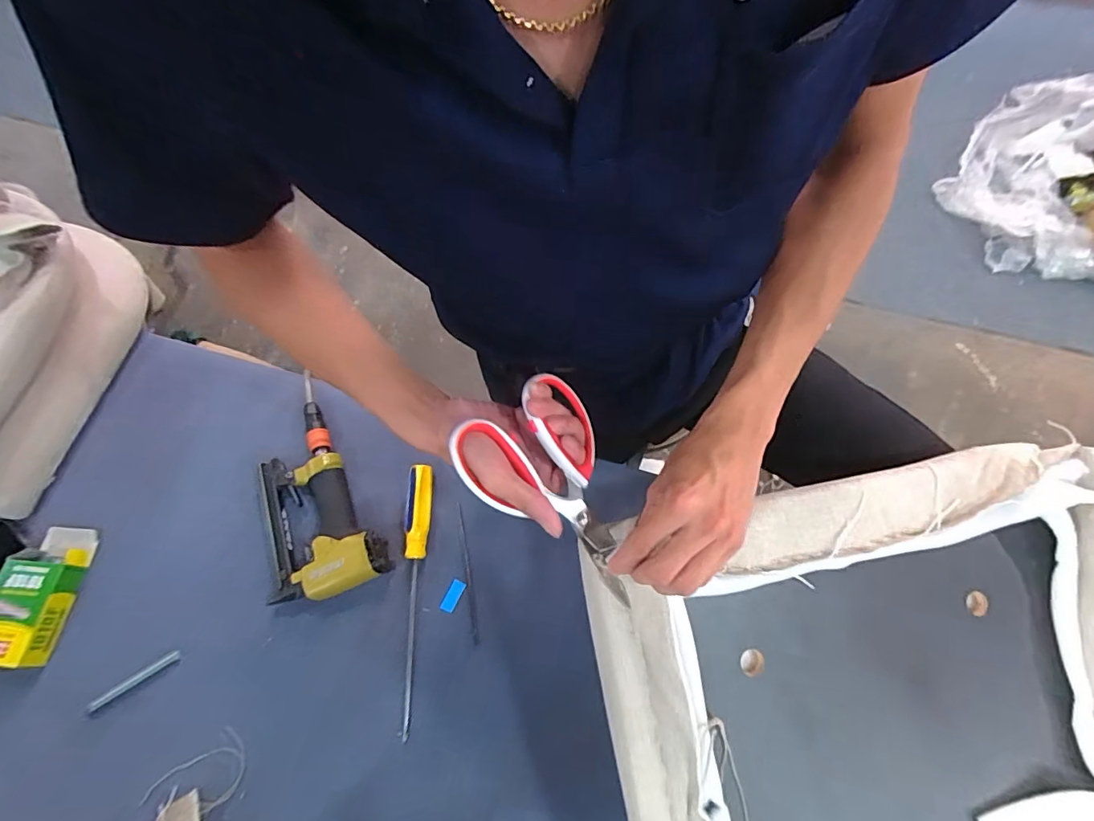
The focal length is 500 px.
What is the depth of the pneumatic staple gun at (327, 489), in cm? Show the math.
Opposite edges: (303, 378), (392, 569)
Physical span across the line of sight ≈ 26.4 cm
Span in pixels = √((392 - 303)² + (569 - 378)²) = 211 px
Distance = focal length · physical span / span in pixels = 500 · 26.4 / 211 = 62.6 cm
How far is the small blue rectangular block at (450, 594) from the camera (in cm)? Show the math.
Opposite edges: (460, 580), (444, 612)
Physical span across the line of sight ≈ 4.2 cm
Span in pixels = √((460 - 444)² + (612 - 580)²) = 36 px
Distance = focal length · physical span / span in pixels = 500 · 4.2 / 36 = 58.3 cm
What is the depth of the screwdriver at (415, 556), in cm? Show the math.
Opposite edges: (423, 463), (400, 739)
Physical span across the line of sight ≈ 32.0 cm
Span in pixels = √((423 - 400)² + (739 - 463)²) = 277 px
Distance = focal length · physical span / span in pixels = 500 · 32.0 / 277 = 57.8 cm
